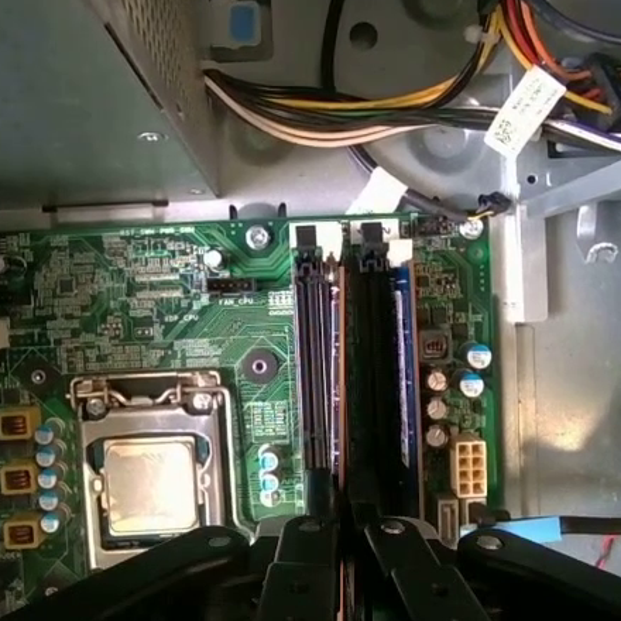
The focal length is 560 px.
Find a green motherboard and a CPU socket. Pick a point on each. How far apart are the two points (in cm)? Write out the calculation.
Green motherboard: pixel (71, 397), depth ≈ 18.6 cm
CPU socket: pixel (158, 474), depth ≈ 18.5 cm
Gap in the image plane ≈ 3.9 cm
Depth gap = 18.6 − 18.5 = 0.1 cm
Straight-line distance = √(gap in the image plane² + depth gap²) = √(3.9² + 0.1²) = 3.9 cm
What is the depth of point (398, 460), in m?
0.167
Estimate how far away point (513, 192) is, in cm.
19.5
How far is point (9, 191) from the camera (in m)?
0.165
